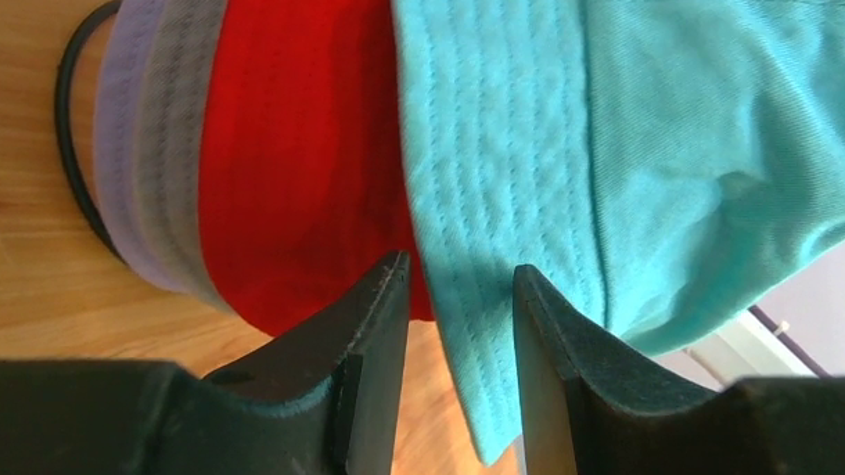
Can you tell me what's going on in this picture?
A black two-fingered gripper is at the edge of a turquoise piece of fabric, next to red, grey and lavender items on a wooden surface.
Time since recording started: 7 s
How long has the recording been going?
The recording has been going for 7 seconds.
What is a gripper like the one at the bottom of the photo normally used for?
It is normally used for grasping and holding objects.
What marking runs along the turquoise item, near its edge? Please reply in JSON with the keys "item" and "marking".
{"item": "turquoise fabric", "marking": "a line like a seam running parallel to the edge"}
How deep is the point at column 123, row 122 relative to the fingertips, in the gripper's pointing direction? Reply in plain English.
That'd be 1.4 in.
